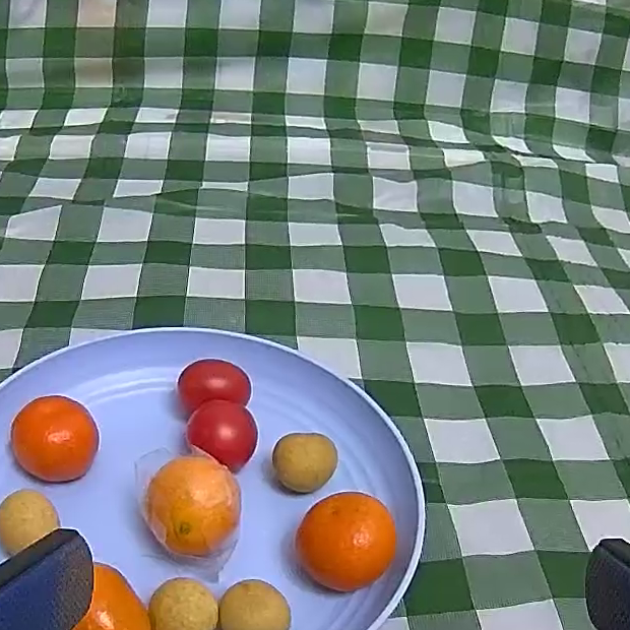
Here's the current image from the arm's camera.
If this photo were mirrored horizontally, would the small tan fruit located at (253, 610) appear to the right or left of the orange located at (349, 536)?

right

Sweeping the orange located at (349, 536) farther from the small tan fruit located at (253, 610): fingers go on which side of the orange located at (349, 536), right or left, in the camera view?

left

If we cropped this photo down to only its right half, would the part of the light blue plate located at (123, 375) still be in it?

no

